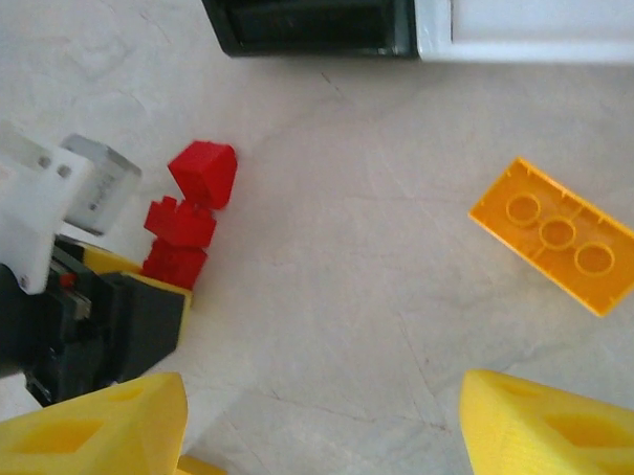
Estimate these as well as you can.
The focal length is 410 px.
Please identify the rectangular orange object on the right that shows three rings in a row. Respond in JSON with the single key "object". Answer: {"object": "toy building brick"}
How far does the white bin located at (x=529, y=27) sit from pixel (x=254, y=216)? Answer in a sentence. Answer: In the real scene, pixel (x=254, y=216) and the white bin located at (x=529, y=27) are separated by 175 mm, point to point.
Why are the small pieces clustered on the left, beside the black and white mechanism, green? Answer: They are red, not green.
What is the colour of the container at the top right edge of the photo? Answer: White
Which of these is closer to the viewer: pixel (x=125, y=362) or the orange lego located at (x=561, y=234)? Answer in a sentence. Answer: Of pixel (x=125, y=362) and the orange lego located at (x=561, y=234), the one in front from the camera's view is the orange lego located at (x=561, y=234).
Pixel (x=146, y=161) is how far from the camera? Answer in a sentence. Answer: The camera is separated from pixel (x=146, y=161) by 317 mm.
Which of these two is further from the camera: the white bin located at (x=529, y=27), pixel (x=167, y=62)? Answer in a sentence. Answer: Between the white bin located at (x=529, y=27) and pixel (x=167, y=62), the more distant from the lens is pixel (x=167, y=62).
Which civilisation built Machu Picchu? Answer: The Inca
